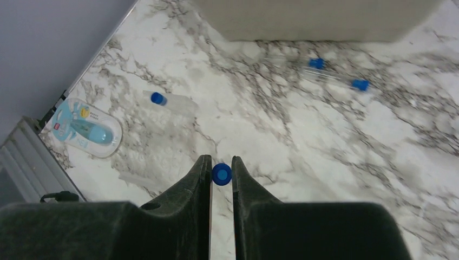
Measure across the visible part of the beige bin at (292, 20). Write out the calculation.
True size ≈ 23.6 cm
Edge pixels: (208, 20), (423, 20)
Size in pixels = 423 - 208 = 215 px
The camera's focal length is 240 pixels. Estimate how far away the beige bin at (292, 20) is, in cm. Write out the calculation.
Depth = focal length * true size / size in pixels = 240 * 23.6 / 215 = 26.3 cm
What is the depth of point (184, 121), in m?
0.355
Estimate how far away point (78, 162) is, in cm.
40.2
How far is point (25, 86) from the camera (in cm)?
42.6
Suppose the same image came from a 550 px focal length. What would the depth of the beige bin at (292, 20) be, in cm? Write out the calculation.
Depth = focal length * true size / size in pixels = 550 * 23.6 / 215 = 60.4 cm
